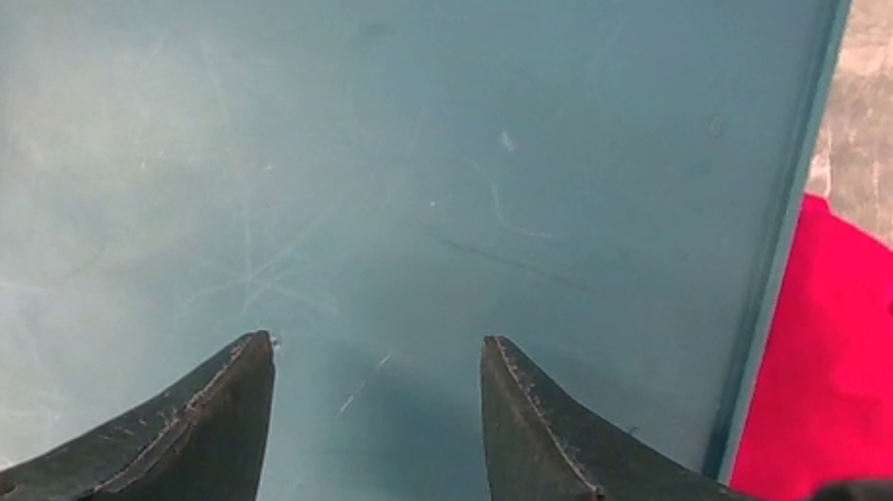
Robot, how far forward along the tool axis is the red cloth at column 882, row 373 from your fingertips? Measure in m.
About 0.065m along the axis.
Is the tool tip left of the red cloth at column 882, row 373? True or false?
True.
